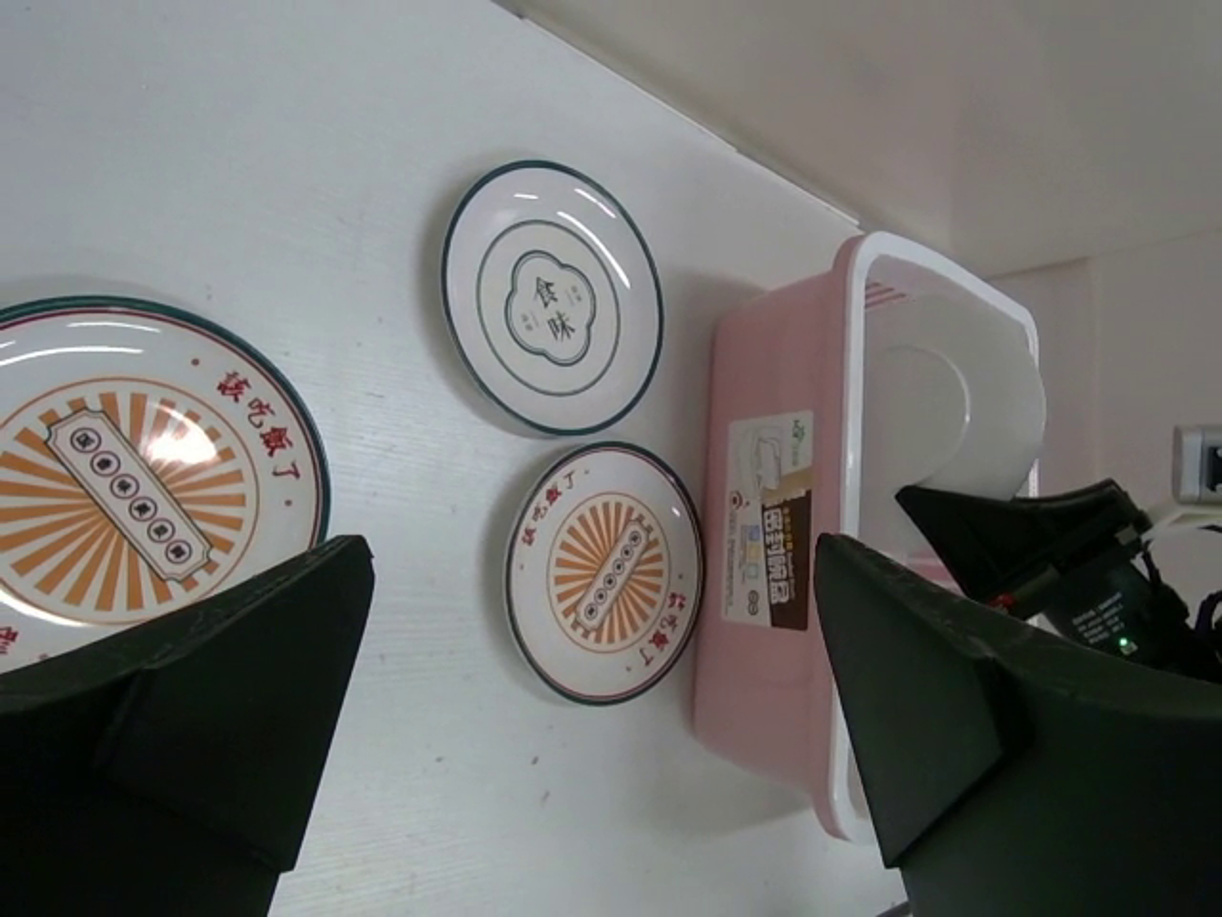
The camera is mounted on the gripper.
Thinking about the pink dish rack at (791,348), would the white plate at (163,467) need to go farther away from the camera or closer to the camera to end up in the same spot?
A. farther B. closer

A

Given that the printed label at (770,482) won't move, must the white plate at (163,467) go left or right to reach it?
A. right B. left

A

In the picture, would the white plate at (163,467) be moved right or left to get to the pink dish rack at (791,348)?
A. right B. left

A

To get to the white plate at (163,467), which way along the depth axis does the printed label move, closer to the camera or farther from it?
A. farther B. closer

B

